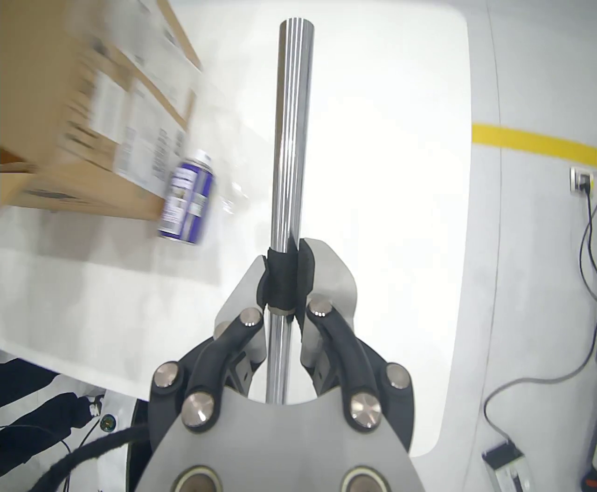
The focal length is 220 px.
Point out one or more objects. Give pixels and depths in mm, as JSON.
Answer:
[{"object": "steel rod", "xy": [295, 140], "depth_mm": 100}]

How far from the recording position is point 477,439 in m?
0.731

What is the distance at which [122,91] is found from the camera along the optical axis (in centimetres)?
19.3

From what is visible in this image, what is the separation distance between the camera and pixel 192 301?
11.55 inches

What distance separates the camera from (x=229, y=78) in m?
0.307

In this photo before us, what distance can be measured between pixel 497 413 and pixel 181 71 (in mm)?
1267

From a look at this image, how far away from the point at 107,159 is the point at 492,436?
1.260 meters

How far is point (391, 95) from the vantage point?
11.10 inches

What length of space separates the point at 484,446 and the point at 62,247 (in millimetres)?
1302

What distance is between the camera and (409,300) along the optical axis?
26.4 centimetres

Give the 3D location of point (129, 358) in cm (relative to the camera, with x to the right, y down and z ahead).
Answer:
(-21.9, 14.6, 29.7)

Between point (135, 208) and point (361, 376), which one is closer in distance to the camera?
point (361, 376)

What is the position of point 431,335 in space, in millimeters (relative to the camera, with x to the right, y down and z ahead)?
(163, 102, 258)

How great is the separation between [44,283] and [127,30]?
364 millimetres

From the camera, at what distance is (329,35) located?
0.969 feet

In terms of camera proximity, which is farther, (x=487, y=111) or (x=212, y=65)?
(x=487, y=111)

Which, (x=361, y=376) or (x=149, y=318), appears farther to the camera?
(x=149, y=318)

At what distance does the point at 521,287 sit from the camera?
2.531 feet
